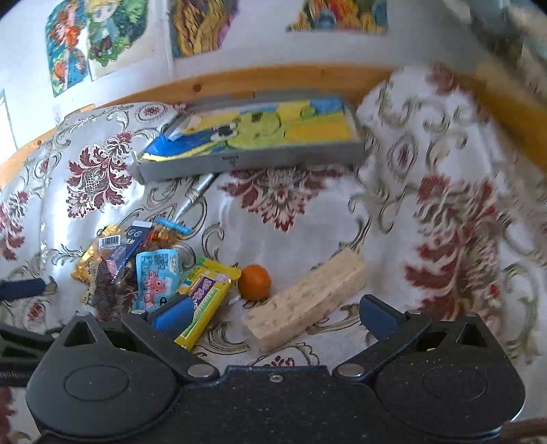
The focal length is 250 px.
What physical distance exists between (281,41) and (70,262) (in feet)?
1.989

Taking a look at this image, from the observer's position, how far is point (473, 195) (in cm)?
18.5

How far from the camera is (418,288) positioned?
0.189 metres

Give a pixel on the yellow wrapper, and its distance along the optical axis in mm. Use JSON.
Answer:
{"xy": [205, 301], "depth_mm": 223}

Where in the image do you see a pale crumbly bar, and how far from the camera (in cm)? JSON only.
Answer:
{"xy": [308, 304], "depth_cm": 20.8}

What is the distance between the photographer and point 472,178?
191 mm

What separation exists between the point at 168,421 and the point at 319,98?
564 millimetres

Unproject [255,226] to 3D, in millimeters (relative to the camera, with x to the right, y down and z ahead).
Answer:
(-25, -11, 305)

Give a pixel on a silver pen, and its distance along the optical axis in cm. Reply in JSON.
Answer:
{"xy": [195, 198], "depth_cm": 34.6}

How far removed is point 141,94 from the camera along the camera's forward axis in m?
0.504

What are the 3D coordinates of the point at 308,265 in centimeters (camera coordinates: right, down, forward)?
(3.4, 3.3, 27.5)

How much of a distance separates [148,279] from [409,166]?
1.091ft

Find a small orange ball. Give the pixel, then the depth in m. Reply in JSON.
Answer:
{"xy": [255, 282], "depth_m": 0.249}

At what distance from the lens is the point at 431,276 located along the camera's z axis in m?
0.194

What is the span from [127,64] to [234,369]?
2.603 ft

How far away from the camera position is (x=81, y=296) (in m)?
0.262

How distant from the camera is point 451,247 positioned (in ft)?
0.635

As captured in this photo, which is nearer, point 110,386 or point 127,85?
point 110,386

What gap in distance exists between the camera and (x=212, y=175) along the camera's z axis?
0.368 m

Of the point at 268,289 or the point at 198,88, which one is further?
the point at 198,88
